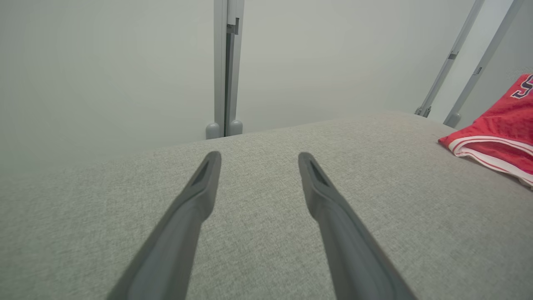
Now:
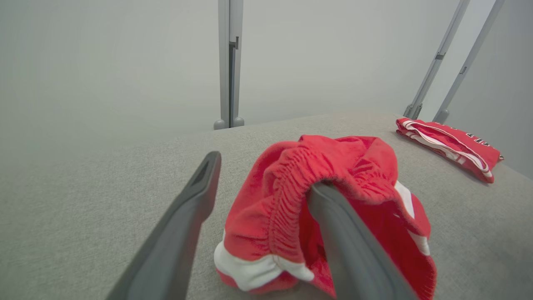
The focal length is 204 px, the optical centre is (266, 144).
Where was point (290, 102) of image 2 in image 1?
[297, 102]
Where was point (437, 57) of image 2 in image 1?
[450, 57]
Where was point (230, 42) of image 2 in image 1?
[228, 25]
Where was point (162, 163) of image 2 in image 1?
[121, 205]
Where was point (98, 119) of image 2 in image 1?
[51, 123]
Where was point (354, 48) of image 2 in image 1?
[370, 42]
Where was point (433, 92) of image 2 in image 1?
[443, 94]
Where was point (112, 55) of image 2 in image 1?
[67, 35]
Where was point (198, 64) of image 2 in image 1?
[186, 52]
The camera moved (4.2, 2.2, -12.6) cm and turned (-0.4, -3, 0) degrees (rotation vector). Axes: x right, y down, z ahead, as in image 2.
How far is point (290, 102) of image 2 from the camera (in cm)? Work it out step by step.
In image 1: (297, 102)
Lens distortion: small
Corrected for the turn = (297, 102) rotated by (0.4, 3, 0) degrees = (308, 100)
Disparity in x = 308 - 290 = 18 px
Pixels from centre = 308 - 266 = 42 px
Depth = (focal length * move right - pixels from centre * move ahead) / disparity = (204 * 4.2 - 42 * (-12.6)) / 18 = (856.8 - (-529.2)) / 18 = 1386 / 18 = 77.0 cm
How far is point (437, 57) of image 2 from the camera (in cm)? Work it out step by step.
In image 1: (450, 57)
Lens distortion: too large to triangulate
Depth: about 98.4 cm
